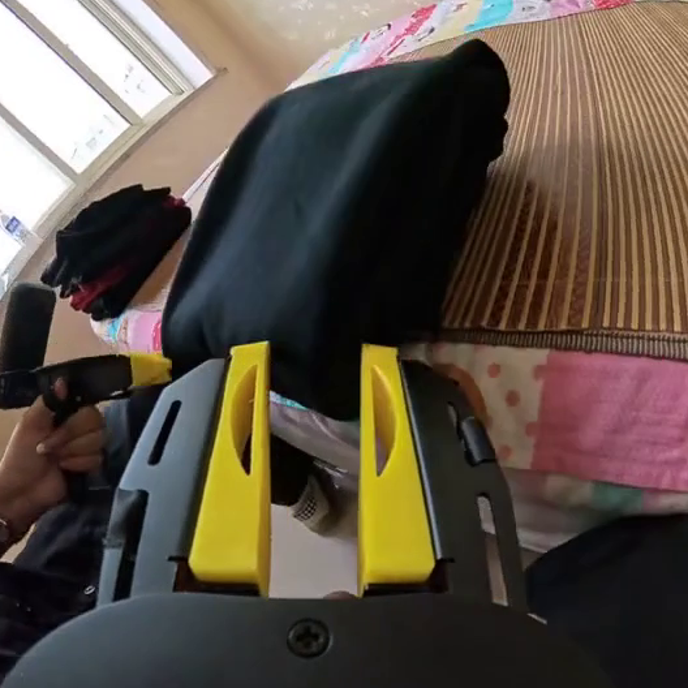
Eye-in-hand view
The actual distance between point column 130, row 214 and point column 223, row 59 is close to 150cm.
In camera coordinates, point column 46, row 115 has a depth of 118cm.
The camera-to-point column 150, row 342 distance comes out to 53cm.
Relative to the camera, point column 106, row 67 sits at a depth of 134cm.
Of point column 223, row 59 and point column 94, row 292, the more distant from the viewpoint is point column 223, row 59.
